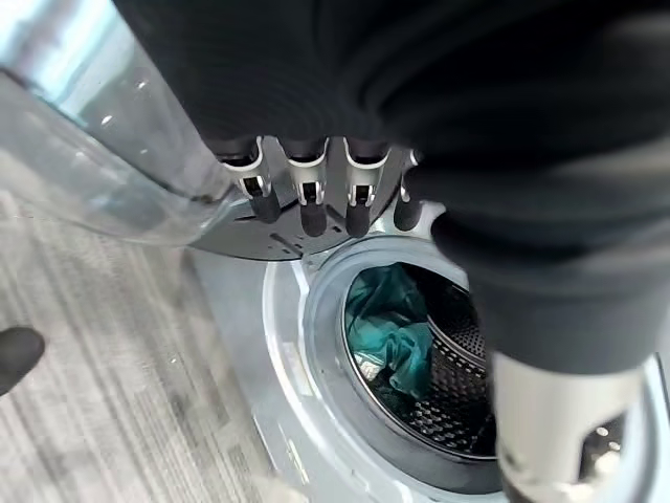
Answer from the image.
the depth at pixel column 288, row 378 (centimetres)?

About 53.7 cm.

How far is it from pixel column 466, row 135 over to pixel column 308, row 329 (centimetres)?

About 47.7 cm.

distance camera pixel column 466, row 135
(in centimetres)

Depth: 6.0 cm.

